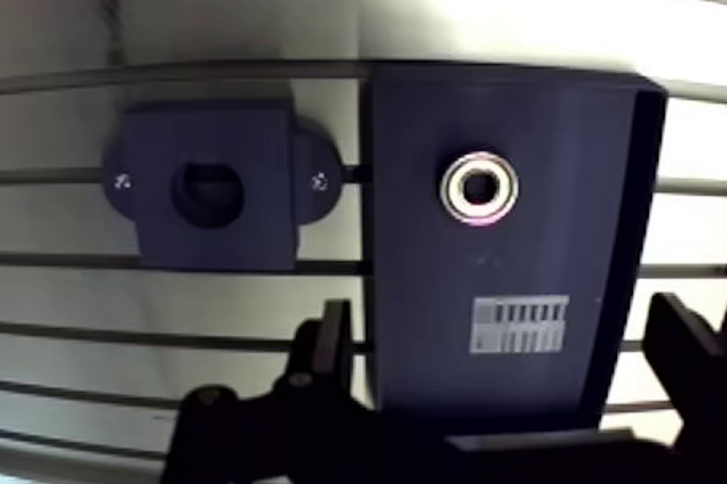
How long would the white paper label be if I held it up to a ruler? approx. 0.05 m
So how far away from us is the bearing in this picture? approx. 0.28 m
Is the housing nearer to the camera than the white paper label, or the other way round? the housing
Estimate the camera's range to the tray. approx. 0.31 m
